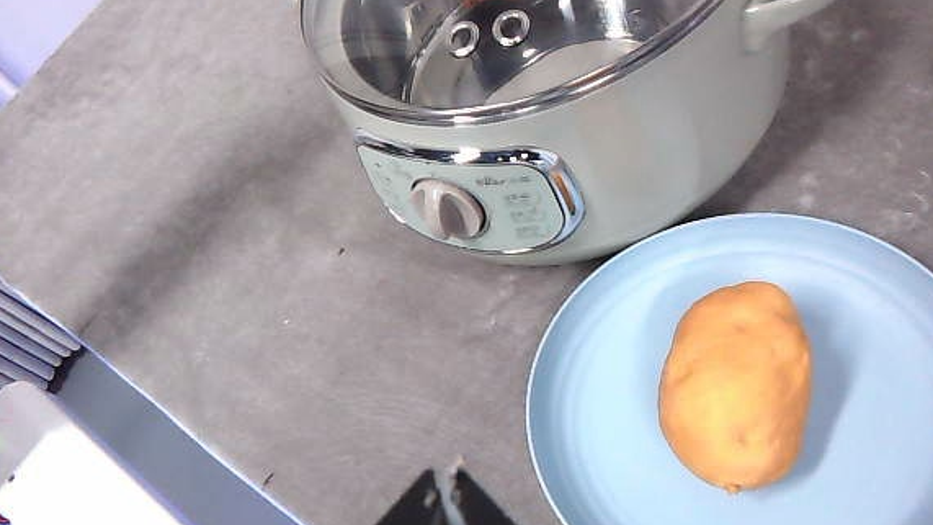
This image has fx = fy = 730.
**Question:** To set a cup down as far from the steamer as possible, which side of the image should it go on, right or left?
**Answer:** Left.

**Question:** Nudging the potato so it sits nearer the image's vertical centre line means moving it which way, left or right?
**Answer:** Left.

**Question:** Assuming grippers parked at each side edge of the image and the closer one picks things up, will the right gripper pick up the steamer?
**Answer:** Yes.

